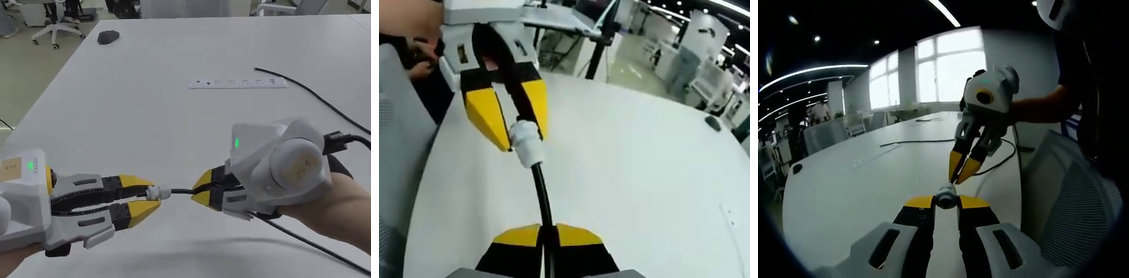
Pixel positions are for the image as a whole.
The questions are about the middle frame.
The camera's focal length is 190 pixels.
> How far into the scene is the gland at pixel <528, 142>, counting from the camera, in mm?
That's 126 millimeters.
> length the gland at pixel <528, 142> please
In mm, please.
Estimated 31 millimeters.
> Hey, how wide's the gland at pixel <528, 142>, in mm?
20 millimeters, roughly.
